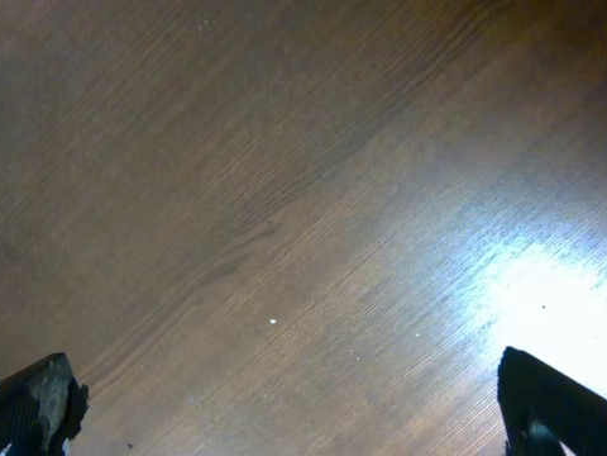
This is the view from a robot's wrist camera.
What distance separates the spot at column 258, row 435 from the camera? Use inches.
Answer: 15.3 in
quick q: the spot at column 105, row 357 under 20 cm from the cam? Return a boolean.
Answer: false
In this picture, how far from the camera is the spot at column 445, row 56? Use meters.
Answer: 0.360 m
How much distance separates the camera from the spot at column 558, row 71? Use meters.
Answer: 0.367 m
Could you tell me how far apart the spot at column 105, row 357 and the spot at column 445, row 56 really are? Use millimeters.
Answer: 408 mm
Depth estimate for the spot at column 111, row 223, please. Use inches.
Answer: 14.1 in
